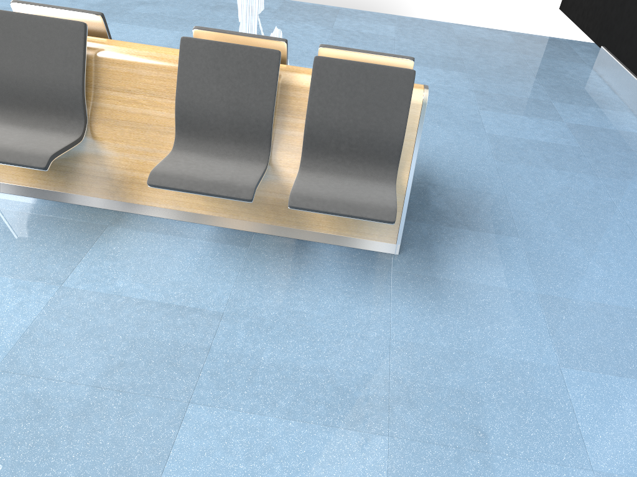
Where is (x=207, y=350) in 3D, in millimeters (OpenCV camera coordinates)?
(-451, 456, 2240)

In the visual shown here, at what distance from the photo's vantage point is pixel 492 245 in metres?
3.09

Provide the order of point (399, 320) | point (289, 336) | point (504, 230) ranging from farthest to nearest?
point (504, 230)
point (399, 320)
point (289, 336)

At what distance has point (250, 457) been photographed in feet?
6.15

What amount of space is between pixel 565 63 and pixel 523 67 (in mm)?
664

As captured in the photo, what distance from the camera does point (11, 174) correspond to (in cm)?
296

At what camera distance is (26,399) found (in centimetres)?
197

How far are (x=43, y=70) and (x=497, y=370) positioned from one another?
257 cm

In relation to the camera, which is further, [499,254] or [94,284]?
[499,254]

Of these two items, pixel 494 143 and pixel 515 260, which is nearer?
pixel 515 260

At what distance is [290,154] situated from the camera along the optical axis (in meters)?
2.83

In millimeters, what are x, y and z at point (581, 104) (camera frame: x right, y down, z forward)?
(2471, -1266, 5187)

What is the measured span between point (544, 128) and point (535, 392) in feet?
9.74

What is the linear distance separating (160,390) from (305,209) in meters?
0.98

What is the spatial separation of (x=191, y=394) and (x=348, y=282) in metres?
0.95

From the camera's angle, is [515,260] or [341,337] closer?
[341,337]

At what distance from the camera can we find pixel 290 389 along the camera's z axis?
2.12 m

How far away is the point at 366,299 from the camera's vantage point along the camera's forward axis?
260 cm

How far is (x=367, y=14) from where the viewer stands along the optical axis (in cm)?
714

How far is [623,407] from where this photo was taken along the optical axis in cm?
223

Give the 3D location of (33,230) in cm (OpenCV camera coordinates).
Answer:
(-142, -4, 275)

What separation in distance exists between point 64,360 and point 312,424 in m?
0.98

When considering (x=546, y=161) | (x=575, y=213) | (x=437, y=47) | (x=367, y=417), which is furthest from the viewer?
(x=437, y=47)
